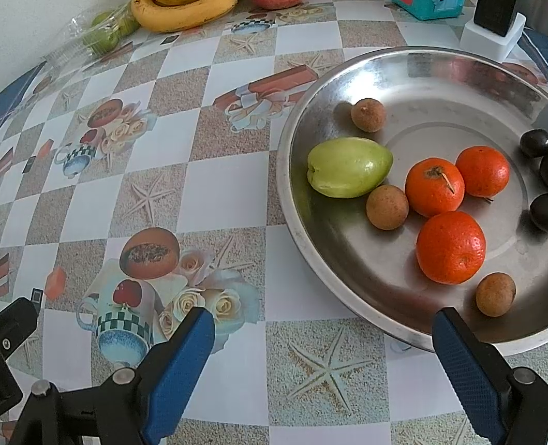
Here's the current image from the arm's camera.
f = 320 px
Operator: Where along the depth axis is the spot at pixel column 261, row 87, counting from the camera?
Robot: Maybe 26.8 centimeters.
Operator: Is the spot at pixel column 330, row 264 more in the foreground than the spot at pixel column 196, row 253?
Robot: yes
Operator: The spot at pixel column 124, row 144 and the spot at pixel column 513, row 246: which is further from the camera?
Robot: The spot at pixel column 124, row 144, by depth.
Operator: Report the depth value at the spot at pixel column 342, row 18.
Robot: Looks like 30.1 centimeters.
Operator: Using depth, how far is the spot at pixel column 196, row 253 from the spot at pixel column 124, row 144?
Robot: Around 15.1 centimeters.
